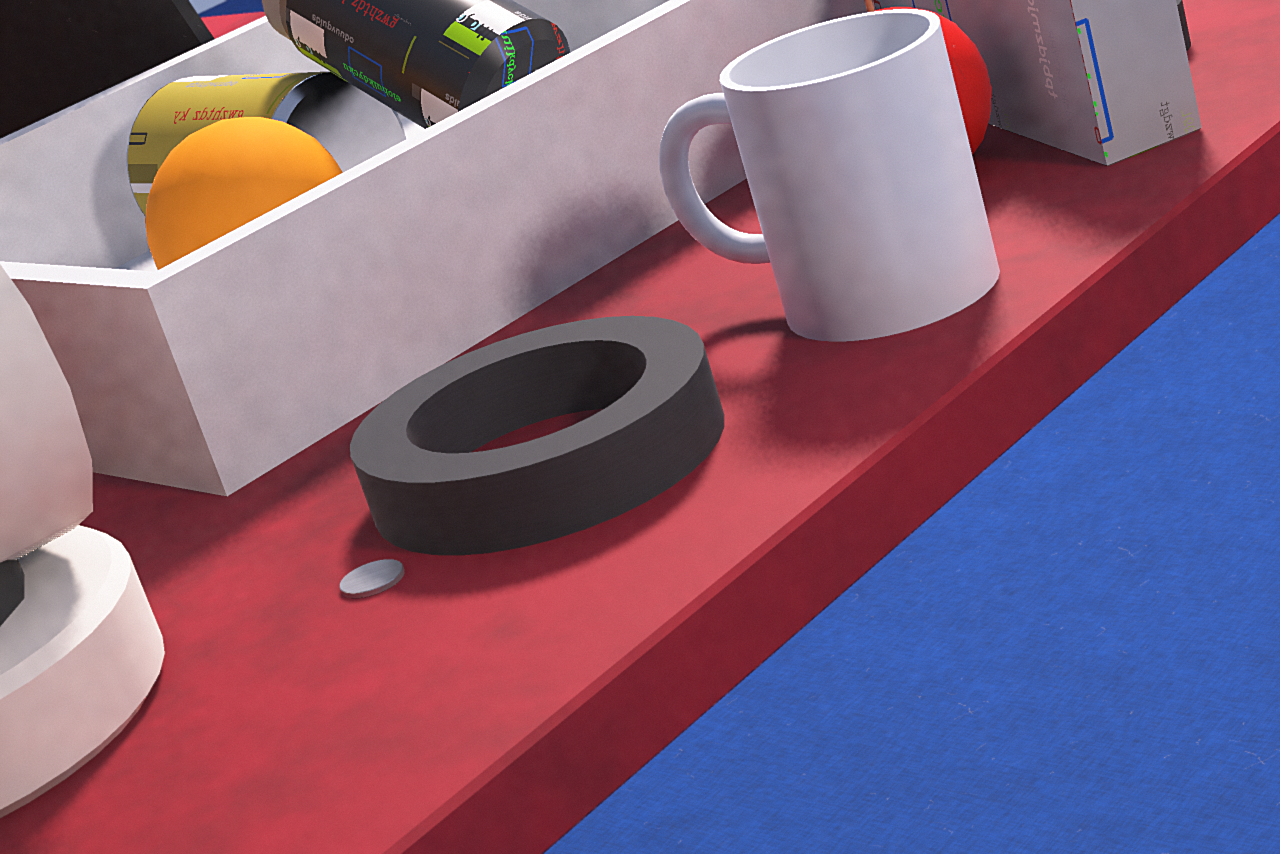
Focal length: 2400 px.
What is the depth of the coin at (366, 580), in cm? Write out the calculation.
Actual size ≈ 1.9 cm
Opposite edges: (340, 589), (403, 568)
Apparent size = sqrt((403 - 340)^2 + (589 - 568)^2) = 66 px
Depth = focal length * actual size / apparent size = 2400 * 1.9 / 66 = 69.1 cm
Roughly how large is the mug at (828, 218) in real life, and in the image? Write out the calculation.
Actual size ≈ 10.6 cm
Opposite edges: (784, 35), (857, 339)
Apparent size = sqrt((857 - 784)^2 + (339 - 35)^2) = 313 px
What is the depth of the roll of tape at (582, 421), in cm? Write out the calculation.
Actual size ≈ 10.8 cm
Opposite edges: (364, 492), (713, 380)
Apparent size = sqrt((713 - 364)^2 + (492 - 380)^2) = 367 px
Depth = focal length * actual size / apparent size = 2400 * 10.8 / 367 = 70.6 cm
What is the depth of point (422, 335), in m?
0.839
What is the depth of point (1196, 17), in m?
0.973
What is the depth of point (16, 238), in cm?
104.6
